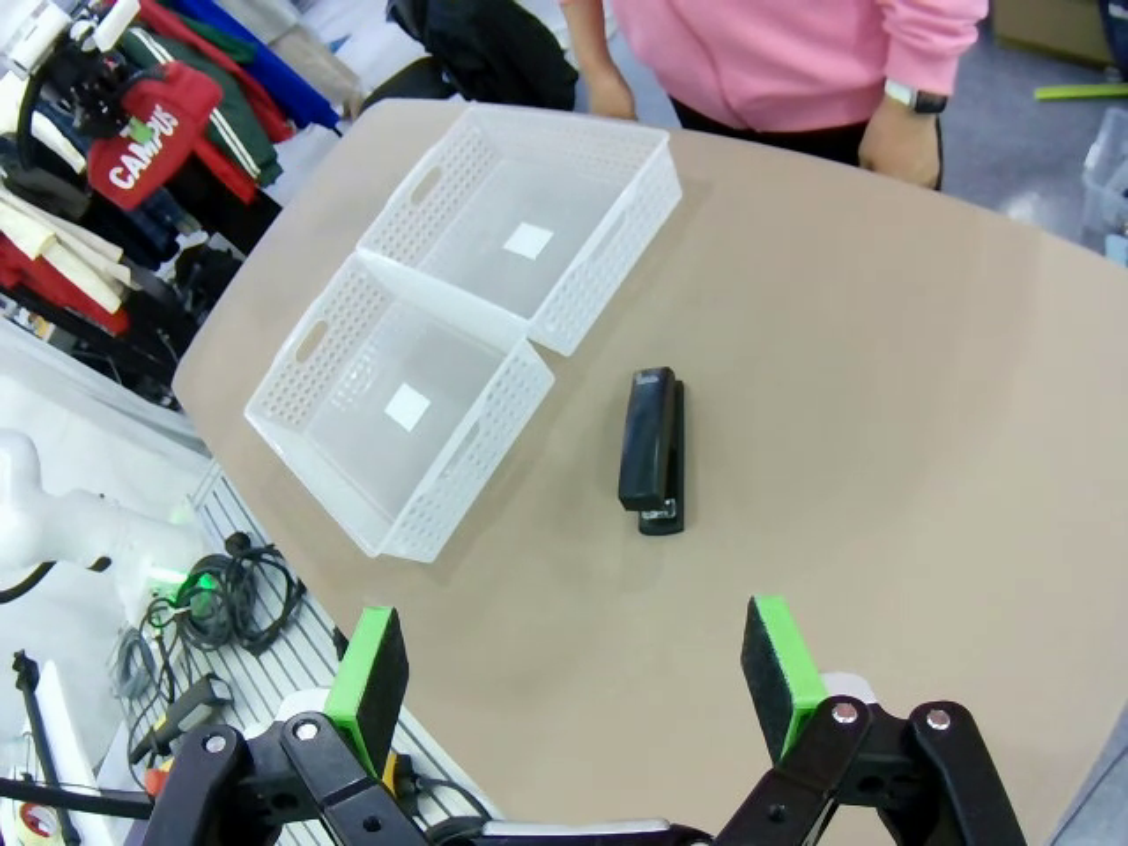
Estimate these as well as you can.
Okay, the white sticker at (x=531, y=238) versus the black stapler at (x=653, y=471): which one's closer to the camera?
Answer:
the black stapler
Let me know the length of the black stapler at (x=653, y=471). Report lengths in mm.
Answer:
119 mm
